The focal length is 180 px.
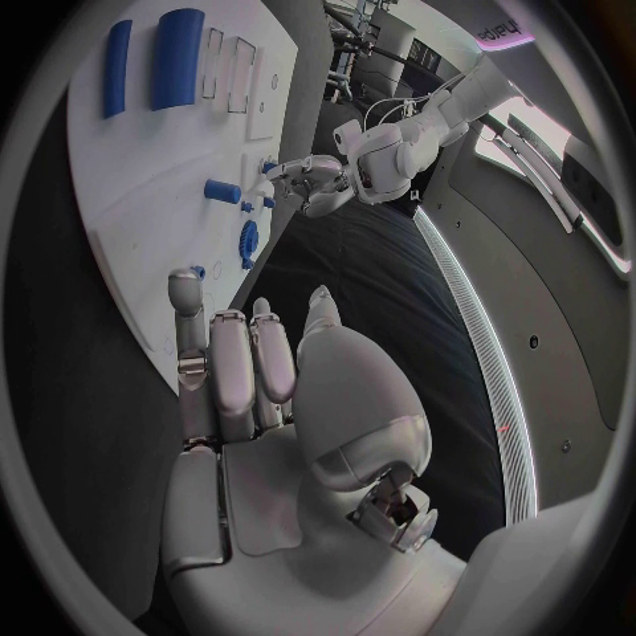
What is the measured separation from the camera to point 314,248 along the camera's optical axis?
1.225 m

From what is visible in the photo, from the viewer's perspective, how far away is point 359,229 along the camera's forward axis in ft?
5.358

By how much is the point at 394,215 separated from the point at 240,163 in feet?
9.119

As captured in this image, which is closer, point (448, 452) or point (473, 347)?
point (448, 452)

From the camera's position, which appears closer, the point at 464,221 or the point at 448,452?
the point at 448,452

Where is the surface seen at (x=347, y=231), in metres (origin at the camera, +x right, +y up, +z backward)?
(0.314, 0.631, -1.529)

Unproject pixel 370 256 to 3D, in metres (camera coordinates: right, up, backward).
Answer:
(0.477, 0.412, -1.411)

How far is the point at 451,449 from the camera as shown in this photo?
28.34 inches

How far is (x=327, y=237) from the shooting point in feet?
4.466

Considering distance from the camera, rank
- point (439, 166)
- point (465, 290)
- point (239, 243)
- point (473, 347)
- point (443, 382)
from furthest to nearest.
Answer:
point (439, 166) → point (465, 290) → point (473, 347) → point (443, 382) → point (239, 243)

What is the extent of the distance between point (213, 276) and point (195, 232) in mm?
90

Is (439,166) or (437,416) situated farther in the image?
(439,166)

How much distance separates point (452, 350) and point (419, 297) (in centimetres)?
44.2

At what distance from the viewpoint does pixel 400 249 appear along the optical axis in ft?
5.624

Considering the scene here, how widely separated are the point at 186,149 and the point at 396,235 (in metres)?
2.234

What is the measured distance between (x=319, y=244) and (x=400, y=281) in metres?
0.706

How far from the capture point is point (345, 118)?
38.70 inches

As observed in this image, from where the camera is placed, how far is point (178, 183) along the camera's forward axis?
0.348 ft

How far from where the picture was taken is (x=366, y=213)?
1.965 meters

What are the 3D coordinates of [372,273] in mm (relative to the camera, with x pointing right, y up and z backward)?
(451, 269, -1288)

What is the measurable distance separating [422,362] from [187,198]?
47.43 inches

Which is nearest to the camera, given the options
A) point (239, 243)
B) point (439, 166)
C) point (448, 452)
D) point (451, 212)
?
point (239, 243)

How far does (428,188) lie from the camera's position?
2.400 m
